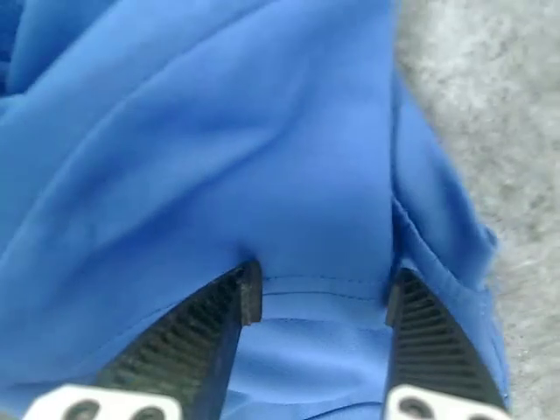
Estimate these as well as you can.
(1) How far away does the spot at pixel (155,404) sit from the point where this was shot?
(A) 2 inches (B) 3 inches
Solution: (B) 3 inches
(2) So how far away from us is the spot at pixel (314,295) in this picture?
(A) 5 inches (B) 12 inches (C) 18 inches (D) 8 inches
Solution: (A) 5 inches
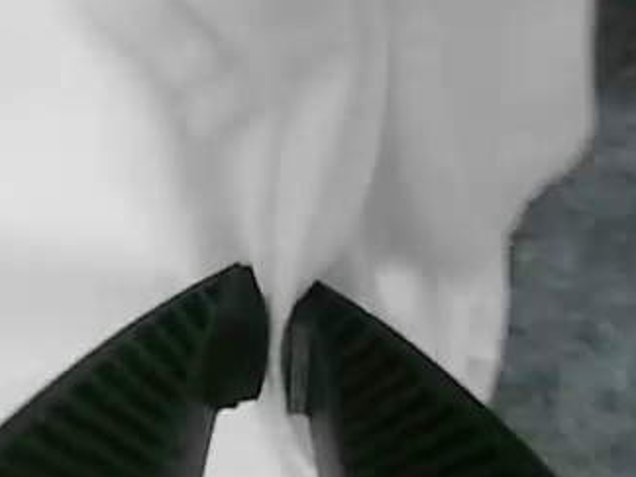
(3) How far away does the spot at pixel (568,397) sit from the point where this was shot?
(A) 4 inches (B) 6 inches
Solution: (B) 6 inches
(4) So how far away from us is the spot at pixel (487,185) in this picture?
(A) 5 inches (B) 10 inches
Solution: (A) 5 inches
